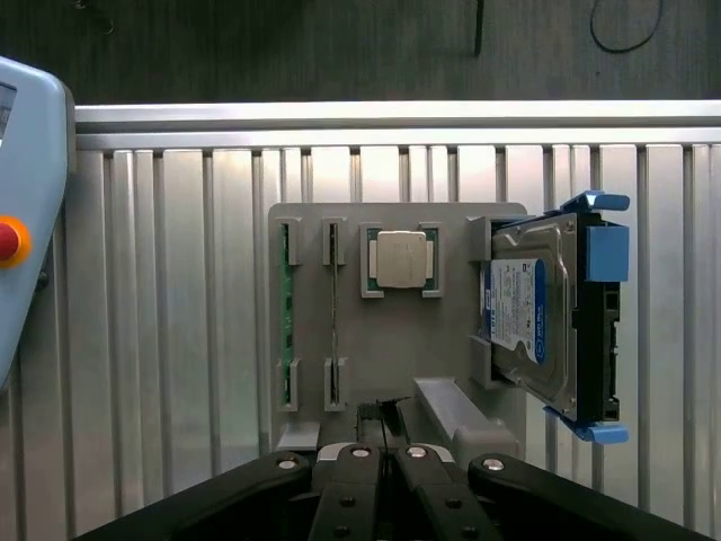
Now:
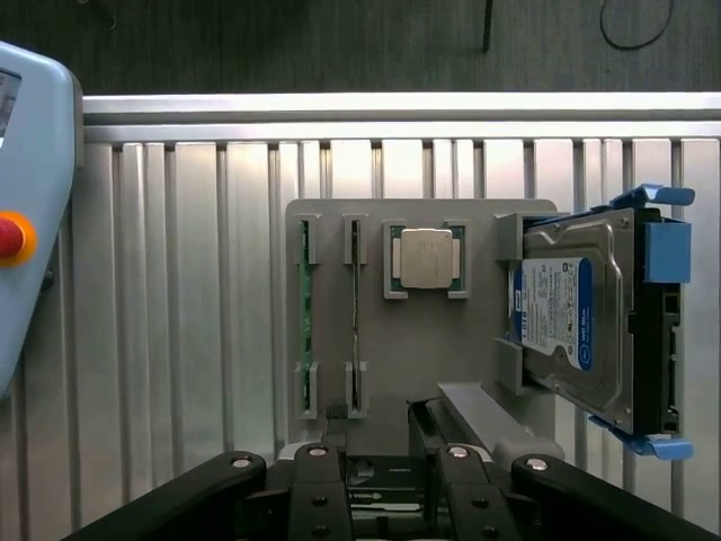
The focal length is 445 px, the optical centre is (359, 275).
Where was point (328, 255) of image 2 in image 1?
[308, 256]
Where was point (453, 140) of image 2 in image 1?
[428, 146]
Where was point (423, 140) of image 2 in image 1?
[399, 146]
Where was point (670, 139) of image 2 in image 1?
[636, 145]
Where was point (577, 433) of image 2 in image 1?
[548, 426]
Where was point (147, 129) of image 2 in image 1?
[136, 136]
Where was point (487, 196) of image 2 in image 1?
[460, 200]
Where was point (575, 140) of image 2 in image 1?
[544, 146]
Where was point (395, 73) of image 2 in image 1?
[389, 77]
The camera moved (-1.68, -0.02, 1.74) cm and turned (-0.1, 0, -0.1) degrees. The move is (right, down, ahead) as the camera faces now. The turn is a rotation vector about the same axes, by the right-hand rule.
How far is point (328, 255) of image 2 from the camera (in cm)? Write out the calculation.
Same point in image 1: (308, 256)
Lens distortion: small
With the camera's turn undone = (308, 256) rotated by (0.1, 0, 0.1) degrees = (308, 255)
Disparity in x = 308 - 328 = -20 px
Pixels from centre = 308 - 359 = -51 px
Depth = (focal length × move right - pixels from centre × move ahead) / disparity = (445 × (-1.68) - (-51) × 1.74) / (-20) = (-747.6 - (-88.74)) / (-20) = -658.86 / (-20) = 32.9 cm
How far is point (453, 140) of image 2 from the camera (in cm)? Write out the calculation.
Same point in image 1: (428, 146)
Lens distortion: small
With the camera's turn undone = (428, 146) rotated by (0.1, 0, 0.1) degrees = (428, 145)
Disparity in x = 428 - 453 = -25 px
Pixels from centre = 428 - 359 = 69 px
Depth = (focal length × move right - pixels from centre × move ahead) / disparity = (445 × (-1.68) - 69 × 1.74) / (-25) = (-747.6 - 120.06) / (-25) = -867.66 / (-25) = 34.7 cm
